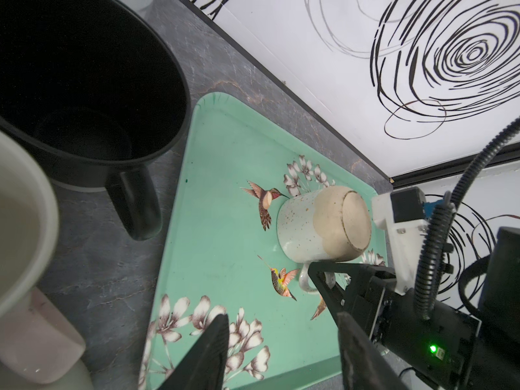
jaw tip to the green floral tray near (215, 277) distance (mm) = 150
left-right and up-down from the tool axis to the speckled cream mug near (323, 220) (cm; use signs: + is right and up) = [4.7, -4.2]
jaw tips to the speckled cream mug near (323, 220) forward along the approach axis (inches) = 5.7
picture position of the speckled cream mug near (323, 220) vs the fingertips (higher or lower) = higher
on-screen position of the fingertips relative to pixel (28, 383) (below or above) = above
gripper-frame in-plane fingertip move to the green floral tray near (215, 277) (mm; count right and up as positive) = [-68, -81]
